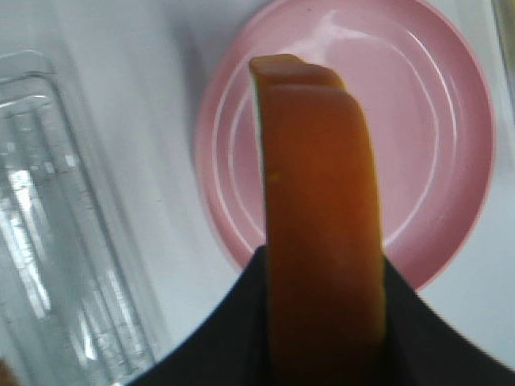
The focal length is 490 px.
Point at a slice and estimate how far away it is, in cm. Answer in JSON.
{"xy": [325, 266], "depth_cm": 7.5}
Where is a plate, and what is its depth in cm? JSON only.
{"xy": [411, 72], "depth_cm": 34.5}
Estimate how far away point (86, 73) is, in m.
0.272
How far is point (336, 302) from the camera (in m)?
0.075
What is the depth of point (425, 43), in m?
0.338
